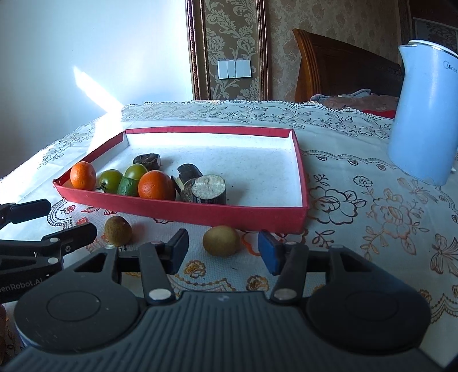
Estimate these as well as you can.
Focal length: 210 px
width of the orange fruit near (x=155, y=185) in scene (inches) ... 1.4
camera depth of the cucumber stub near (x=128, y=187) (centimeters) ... 21.7
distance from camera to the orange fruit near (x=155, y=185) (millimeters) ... 205
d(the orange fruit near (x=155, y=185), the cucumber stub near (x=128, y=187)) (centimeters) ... 3.8
